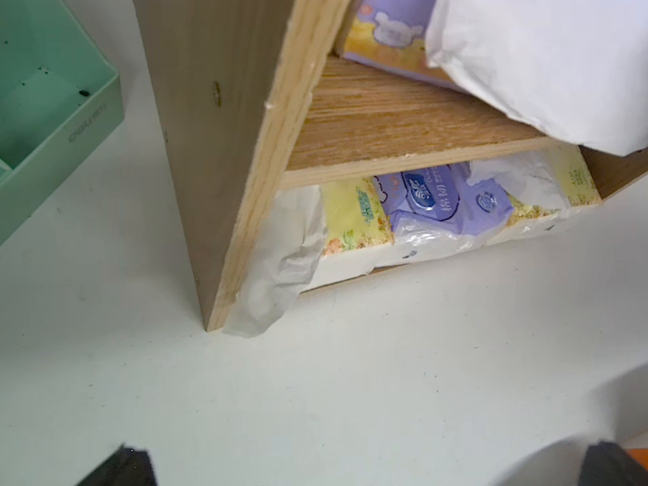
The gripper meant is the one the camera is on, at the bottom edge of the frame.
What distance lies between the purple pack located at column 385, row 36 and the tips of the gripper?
124 millimetres
